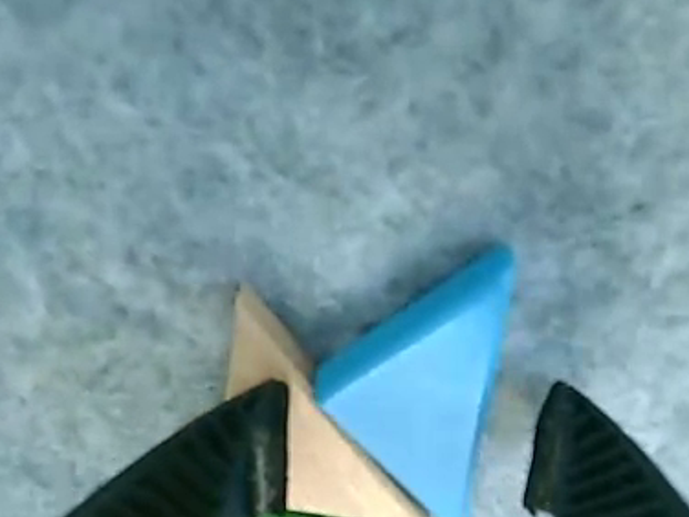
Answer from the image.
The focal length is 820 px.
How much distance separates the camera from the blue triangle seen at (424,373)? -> I'd say 4.4 inches.
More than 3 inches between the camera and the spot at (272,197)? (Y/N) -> Y.
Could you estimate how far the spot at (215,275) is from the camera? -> Somewhere near 4.7 inches.
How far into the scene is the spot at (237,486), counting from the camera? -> Maybe 4.1 inches.
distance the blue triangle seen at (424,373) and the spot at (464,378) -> About 0.2 inches, straight-line.
